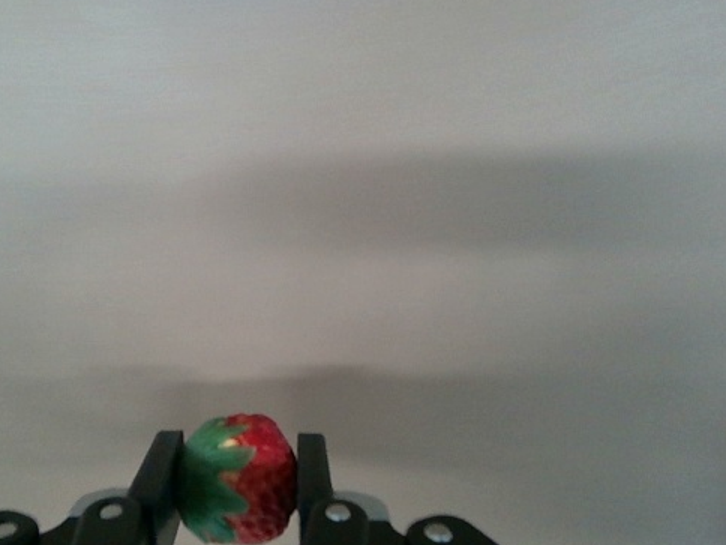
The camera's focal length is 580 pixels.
[INFO] the strawberry at [236, 487] width: 0.028 m
[INFO] depth to the strawberry at [236, 487]: 0.130 m
